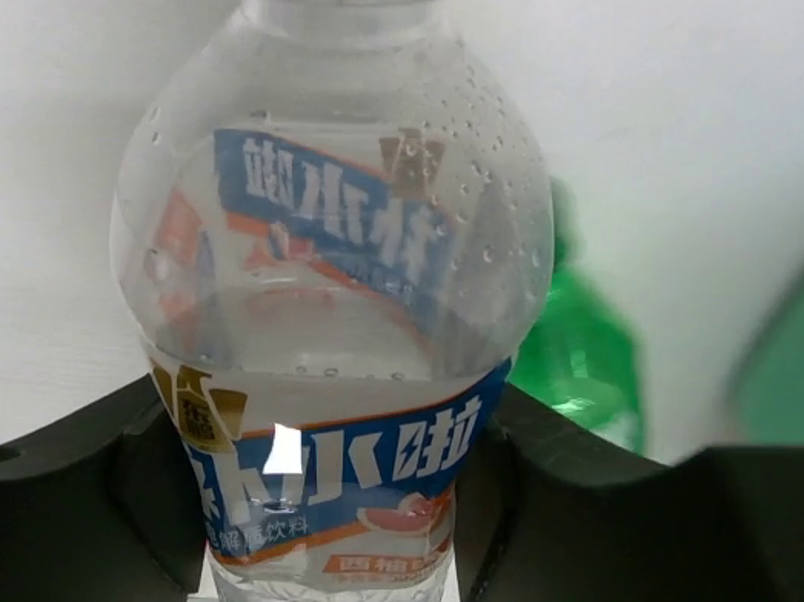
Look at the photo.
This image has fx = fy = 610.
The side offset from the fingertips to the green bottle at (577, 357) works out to 7 cm to the right.
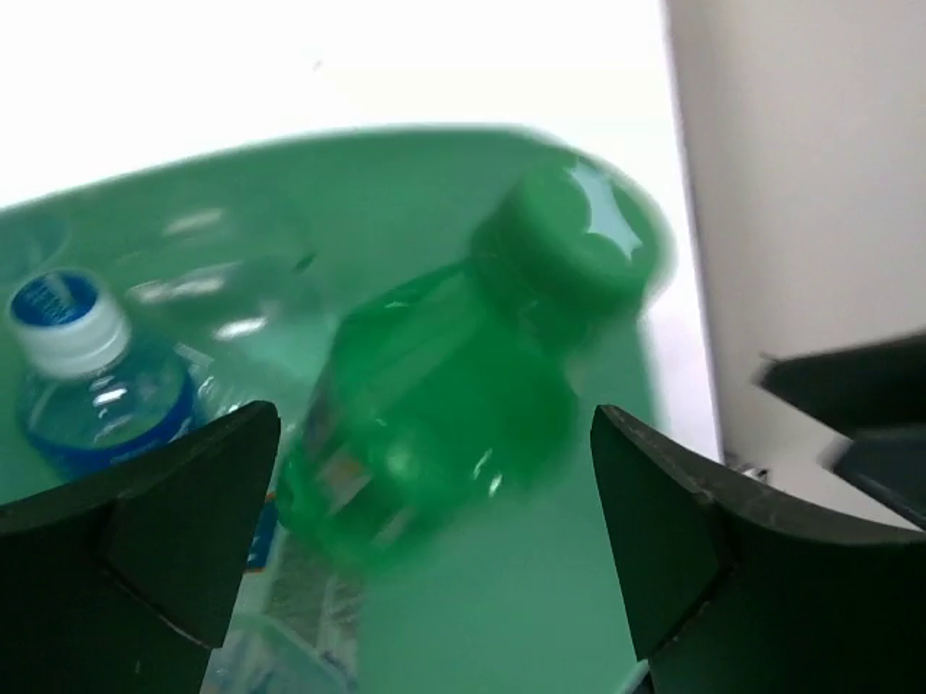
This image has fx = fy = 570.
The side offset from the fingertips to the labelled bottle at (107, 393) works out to 12 cm to the left.
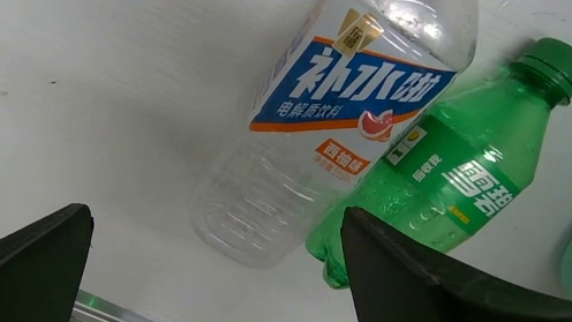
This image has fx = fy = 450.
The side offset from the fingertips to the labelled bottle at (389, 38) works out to 7 cm to the right.
